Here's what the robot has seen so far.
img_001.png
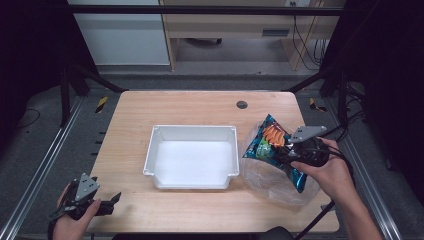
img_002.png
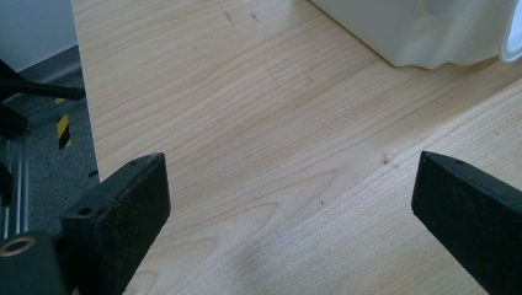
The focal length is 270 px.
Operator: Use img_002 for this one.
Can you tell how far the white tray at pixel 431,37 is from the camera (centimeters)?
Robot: 16.1 centimetres
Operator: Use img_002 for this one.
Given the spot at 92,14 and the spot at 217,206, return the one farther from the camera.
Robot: The spot at 92,14
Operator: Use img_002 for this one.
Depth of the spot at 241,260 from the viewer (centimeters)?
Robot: 14.2 centimetres
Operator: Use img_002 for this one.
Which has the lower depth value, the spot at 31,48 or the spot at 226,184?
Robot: The spot at 226,184
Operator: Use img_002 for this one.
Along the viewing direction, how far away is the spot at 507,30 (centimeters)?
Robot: 13.8 centimetres
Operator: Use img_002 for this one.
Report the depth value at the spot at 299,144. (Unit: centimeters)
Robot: 17.2 centimetres
